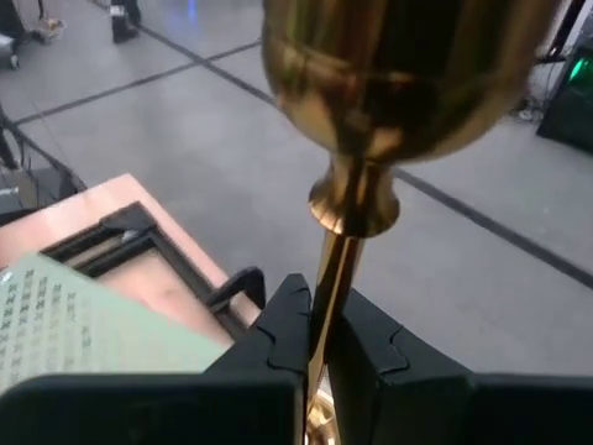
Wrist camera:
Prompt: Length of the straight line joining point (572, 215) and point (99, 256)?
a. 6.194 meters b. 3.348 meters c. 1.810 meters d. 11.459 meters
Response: c

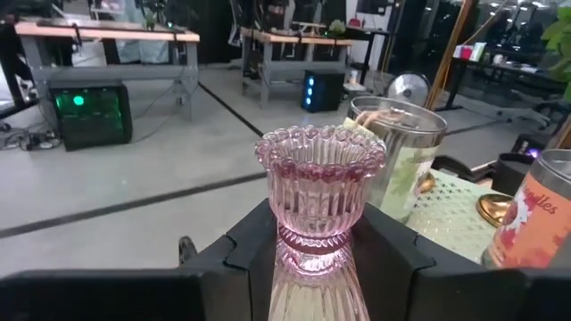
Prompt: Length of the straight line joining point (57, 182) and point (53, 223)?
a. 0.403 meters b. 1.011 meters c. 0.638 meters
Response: a

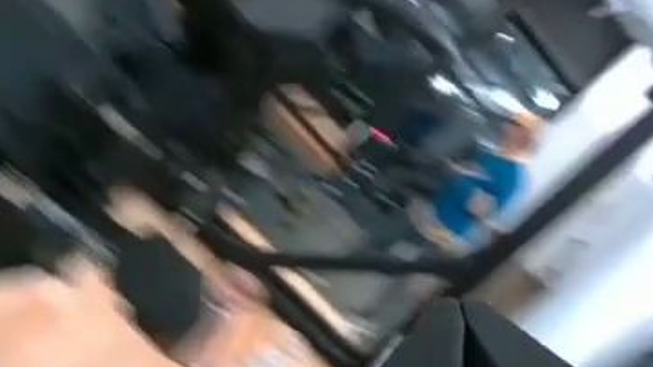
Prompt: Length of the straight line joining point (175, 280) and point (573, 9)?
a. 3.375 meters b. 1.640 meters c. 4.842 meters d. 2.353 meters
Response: c

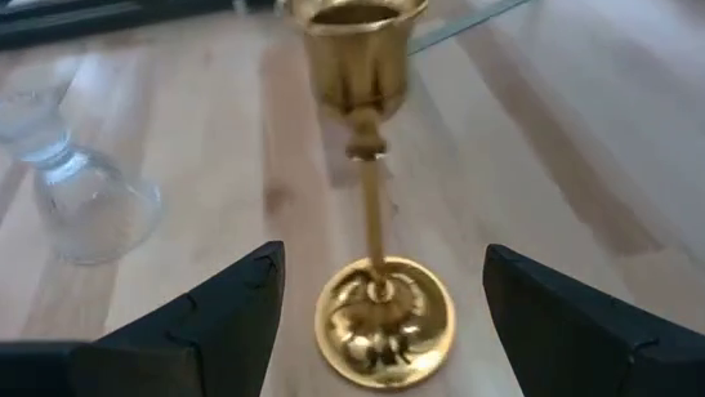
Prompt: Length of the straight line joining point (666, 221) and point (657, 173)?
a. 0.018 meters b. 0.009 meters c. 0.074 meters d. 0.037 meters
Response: d

